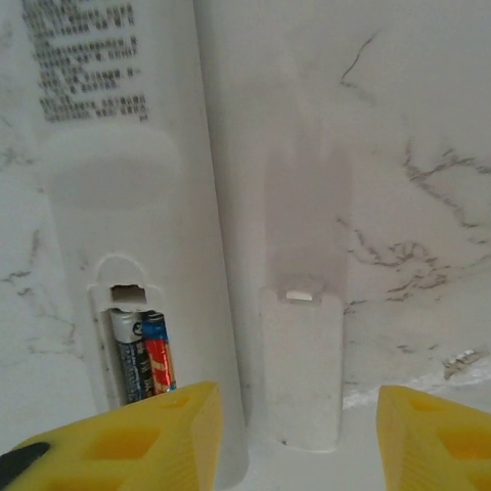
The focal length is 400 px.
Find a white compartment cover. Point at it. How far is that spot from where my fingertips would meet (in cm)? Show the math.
Where the fingertips would meet: at (300, 404), depth ≈ 9.3 cm
White compartment cover: at (300, 368), depth ≈ 13.1 cm
Ahead = object depth - fingertip depth = 13.1 - 9.3 = 3.8 cm
Right of the fingertips ≈ 0.0 cm
Down from the fingertips ≈ 0.3 cm
Total distance = √(ahead² + right² + down²) = √(3.8² + 0.0² + 0.3²) = 3.8 cm
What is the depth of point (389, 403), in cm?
8.2
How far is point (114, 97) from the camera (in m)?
0.100
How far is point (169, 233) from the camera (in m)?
0.108
